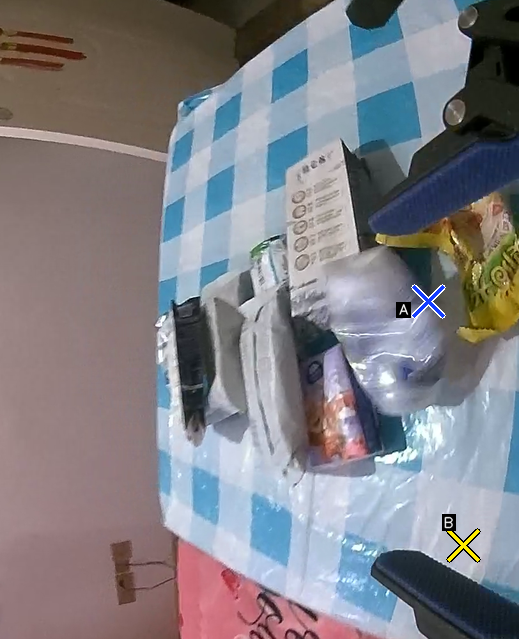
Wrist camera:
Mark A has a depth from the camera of 19.2 centimeters.
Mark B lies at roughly 18.0 centimeters from the camera.
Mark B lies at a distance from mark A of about 14.5 centimeters.
